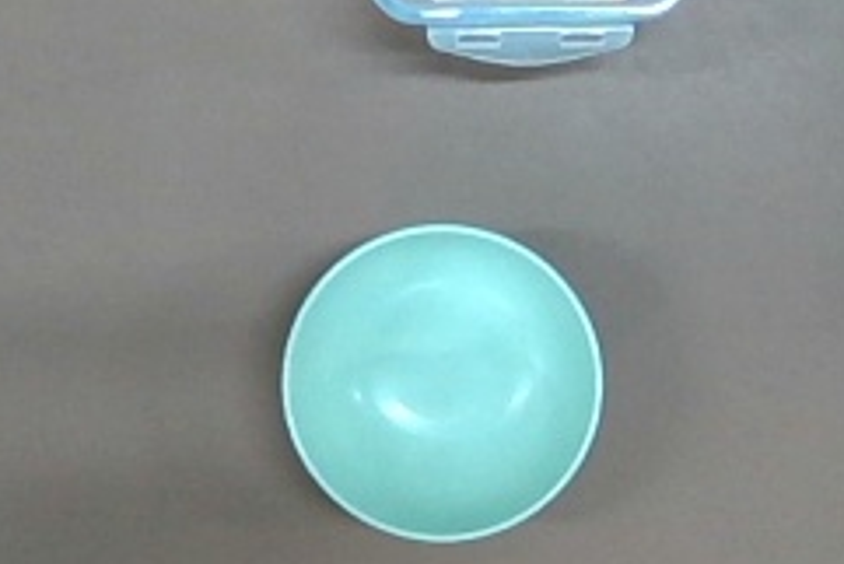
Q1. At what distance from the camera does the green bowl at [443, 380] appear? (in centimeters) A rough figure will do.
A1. The green bowl at [443, 380] lies at roughly 61 centimeters from the camera.

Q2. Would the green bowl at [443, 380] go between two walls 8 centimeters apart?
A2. no

